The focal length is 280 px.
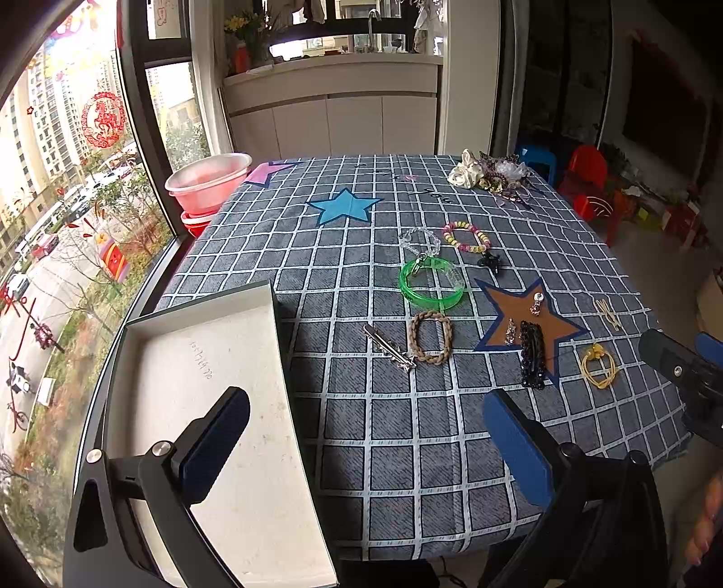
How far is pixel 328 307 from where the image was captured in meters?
0.305

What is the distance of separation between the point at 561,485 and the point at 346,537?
17.9cm

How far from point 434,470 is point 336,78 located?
60.69 inches

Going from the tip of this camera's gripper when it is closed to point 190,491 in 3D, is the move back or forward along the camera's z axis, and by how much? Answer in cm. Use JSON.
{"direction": "back", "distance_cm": 7.6}

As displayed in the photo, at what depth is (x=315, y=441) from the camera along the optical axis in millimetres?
211

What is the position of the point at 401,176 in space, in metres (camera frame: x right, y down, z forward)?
(0.077, -0.278, 0.534)

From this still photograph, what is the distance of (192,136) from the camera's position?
108.0 cm

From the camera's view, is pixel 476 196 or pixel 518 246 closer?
pixel 518 246

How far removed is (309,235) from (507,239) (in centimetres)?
30.5

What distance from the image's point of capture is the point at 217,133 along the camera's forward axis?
1108mm

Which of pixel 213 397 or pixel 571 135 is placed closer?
pixel 213 397

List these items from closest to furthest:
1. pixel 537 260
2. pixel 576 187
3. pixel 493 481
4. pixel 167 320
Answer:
pixel 493 481 → pixel 167 320 → pixel 537 260 → pixel 576 187

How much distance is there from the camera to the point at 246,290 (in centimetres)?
29.1

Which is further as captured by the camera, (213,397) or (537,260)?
(537,260)

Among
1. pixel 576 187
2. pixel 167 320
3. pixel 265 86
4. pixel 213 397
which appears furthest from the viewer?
pixel 576 187

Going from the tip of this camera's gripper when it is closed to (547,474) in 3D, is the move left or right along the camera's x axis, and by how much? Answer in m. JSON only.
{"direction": "right", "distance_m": 0.049}

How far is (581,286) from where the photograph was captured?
31.6 cm

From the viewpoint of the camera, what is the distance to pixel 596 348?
0.243 m

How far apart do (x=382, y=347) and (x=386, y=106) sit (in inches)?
55.39

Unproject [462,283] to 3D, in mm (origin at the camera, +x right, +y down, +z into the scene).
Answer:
(118, -32, 323)

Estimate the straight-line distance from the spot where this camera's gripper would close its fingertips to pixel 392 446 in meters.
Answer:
0.110

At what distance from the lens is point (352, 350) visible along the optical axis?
0.270 m

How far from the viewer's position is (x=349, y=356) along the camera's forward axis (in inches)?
10.47

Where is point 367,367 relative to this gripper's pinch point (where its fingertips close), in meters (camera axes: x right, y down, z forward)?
(0.002, 0.019, 0.127)

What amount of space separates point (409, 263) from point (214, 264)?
0.281m

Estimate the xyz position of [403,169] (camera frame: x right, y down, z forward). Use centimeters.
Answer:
(8.6, -31.3, 56.4)

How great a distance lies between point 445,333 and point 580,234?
403 mm
